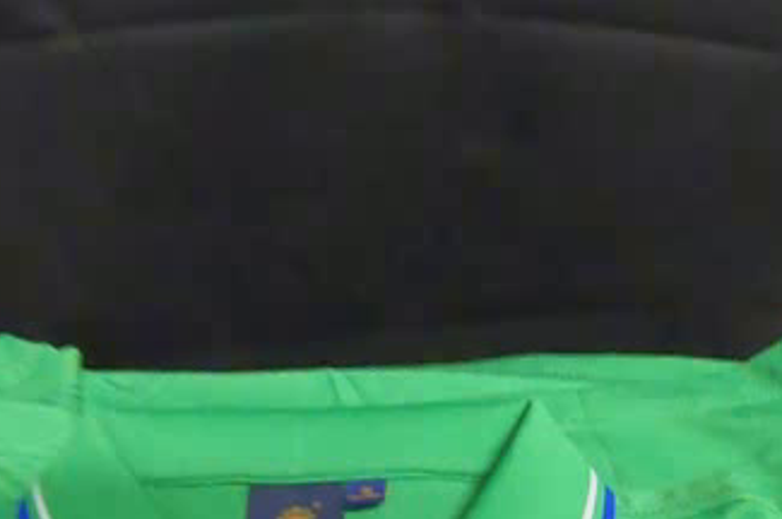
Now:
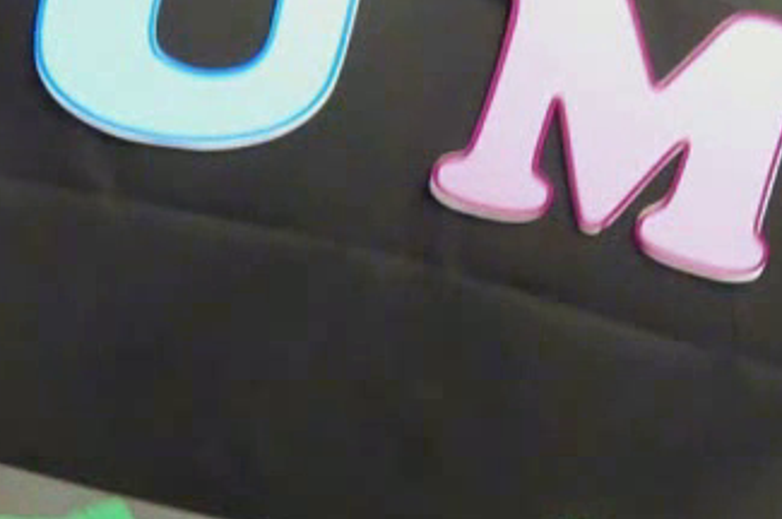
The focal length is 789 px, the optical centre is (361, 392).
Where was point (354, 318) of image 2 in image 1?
[386, 94]
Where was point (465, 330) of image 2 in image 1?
[512, 82]
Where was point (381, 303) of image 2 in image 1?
[410, 72]
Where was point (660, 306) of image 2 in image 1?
[716, 15]
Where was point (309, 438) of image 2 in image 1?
[375, 234]
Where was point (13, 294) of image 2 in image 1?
[7, 168]
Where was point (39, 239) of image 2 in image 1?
[13, 103]
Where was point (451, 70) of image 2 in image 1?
out of view
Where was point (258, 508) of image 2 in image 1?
[344, 320]
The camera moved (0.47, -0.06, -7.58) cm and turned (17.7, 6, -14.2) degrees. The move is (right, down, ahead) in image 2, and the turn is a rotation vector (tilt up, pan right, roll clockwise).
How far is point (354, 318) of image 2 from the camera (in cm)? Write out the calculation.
Same point in image 1: (386, 94)
Lens distortion: too large to triangulate
Depth ≈ 73.9 cm
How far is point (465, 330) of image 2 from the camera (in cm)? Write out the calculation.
Same point in image 1: (512, 82)
Lens distortion: too large to triangulate
Depth ≈ 74.9 cm
